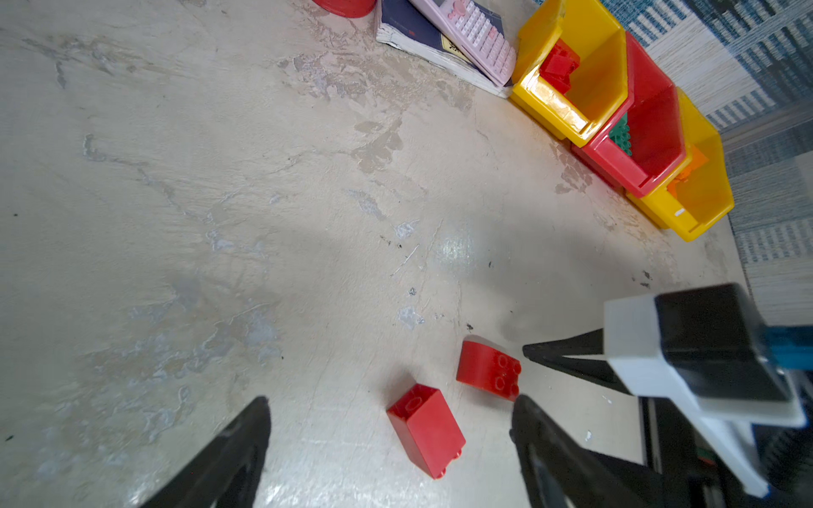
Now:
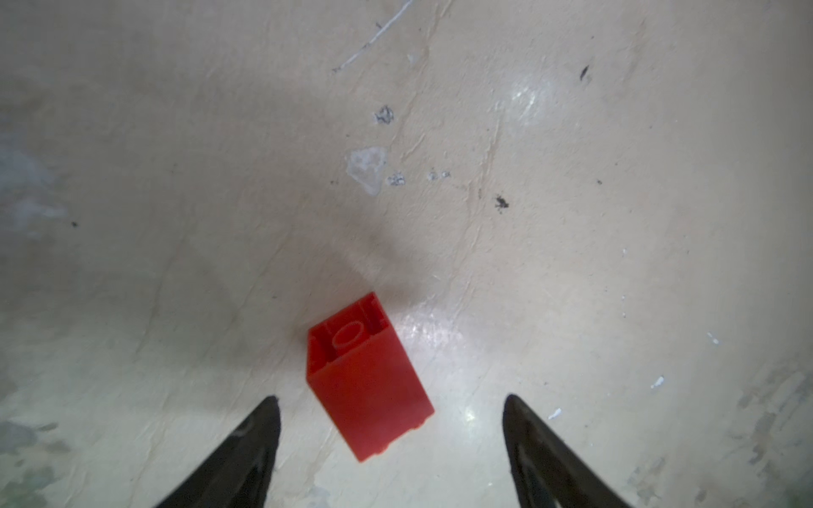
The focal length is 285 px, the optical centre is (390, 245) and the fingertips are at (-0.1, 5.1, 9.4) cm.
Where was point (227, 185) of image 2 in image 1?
[349, 331]
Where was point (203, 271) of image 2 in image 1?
[335, 378]
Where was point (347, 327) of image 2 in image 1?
[412, 400]
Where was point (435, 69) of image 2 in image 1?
[430, 270]
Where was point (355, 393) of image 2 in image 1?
[424, 435]
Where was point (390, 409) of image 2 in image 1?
[443, 443]
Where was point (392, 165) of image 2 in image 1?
[418, 314]
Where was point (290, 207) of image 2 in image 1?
[375, 339]
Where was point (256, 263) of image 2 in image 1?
[360, 371]
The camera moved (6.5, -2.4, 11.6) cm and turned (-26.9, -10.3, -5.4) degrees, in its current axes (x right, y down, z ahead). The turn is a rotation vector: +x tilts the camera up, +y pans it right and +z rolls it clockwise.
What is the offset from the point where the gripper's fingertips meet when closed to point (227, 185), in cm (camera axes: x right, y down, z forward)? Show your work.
In image 1: (349, 331)
Lens distortion: small
Without the rotation = (349, 331) rotated by (26.9, 10.3, 5.4) degrees = (400, 192)
Shift in x = 400 − 227 = 173 px
Pixels from centre = 400 − 390 = 10 px
Depth = (focal length × move right − pixels from centre × move ahead) / shift = (285 × 6.5 − 10 × 11.6) / 173 = (1852.5 − 116) / 173 = 1736.5 / 173 = 10.0 cm
Right of the camera = (x − centre x) × depth / focal length = (227 − 390) × 10.0 / 285 = -5.7 cm
Down from the camera = (y − centre y) × depth / focal length = (185 − 245) × 10.0 / 285 = -2.1 cm
From the fingertips = (right, down, depth) − fingertips = (-5.7, -2.1, 10.0) − (-0.1, 5.1, 9.4) = (-5.6, -7.2, 0.6) cm
Would closing now pinch that exact spot? no
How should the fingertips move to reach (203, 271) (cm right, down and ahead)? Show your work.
In image 1: (335, 378)
Lens distortion: small
Without the rotation = (335, 378) rotated by (26.9, 10.3, 5.4) degrees = (385, 232)
Shift in x = 385 − 203 = 182 px
Pixels from centre = 385 − 390 = -5 px
Depth = (focal length × move right − pixels from centre × move ahead) / shift = (285 × 6.5 − (-5) × 11.6) / 182 = (1852.5 − (-58)) / 182 = 1910.5 / 182 = 10.5 cm
Right of the camera = (x − centre x) × depth / focal length = (203 − 390) × 10.5 / 285 = -6.9 cm
Down from the camera = (y − centre y) × depth / focal length = (271 − 245) × 10.5 / 285 = 1.0 cm
From the fingertips = (right, down, depth) − fingertips = (-6.9, 1.0, 10.5) − (-0.1, 5.1, 9.4) = (-6.8, -4.1, 1.1) cm
Would closing now pinch that exact spot? no
